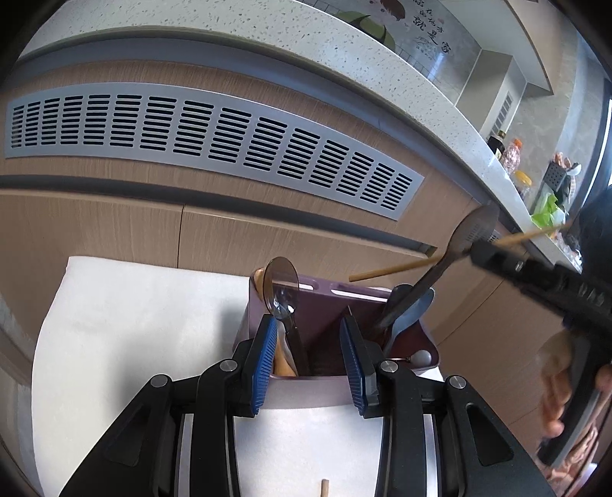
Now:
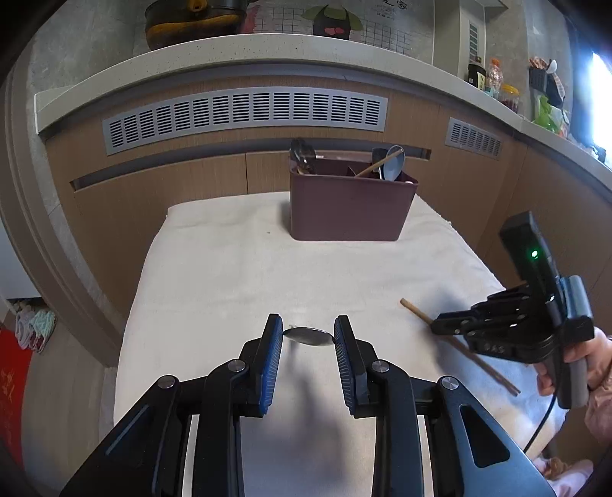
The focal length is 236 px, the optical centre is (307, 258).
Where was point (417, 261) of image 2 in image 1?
hidden
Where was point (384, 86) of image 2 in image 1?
[426, 160]
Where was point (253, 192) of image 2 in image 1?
[186, 266]
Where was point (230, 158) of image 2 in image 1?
[158, 211]
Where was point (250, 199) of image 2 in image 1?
[178, 283]
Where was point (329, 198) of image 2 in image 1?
[309, 390]
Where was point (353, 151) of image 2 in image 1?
[347, 237]
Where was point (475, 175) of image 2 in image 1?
[465, 273]
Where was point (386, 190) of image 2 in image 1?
hidden
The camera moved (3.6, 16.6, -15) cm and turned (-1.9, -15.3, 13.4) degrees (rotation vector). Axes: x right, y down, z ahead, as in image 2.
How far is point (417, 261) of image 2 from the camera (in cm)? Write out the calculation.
Match in image 1: hidden, so can't triangulate
Depth by eye ≈ 32.6 cm
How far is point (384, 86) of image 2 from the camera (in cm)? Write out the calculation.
Match in image 1: (426, 160)
Lens distortion: too large to triangulate
Depth by eye ≈ 37.1 cm
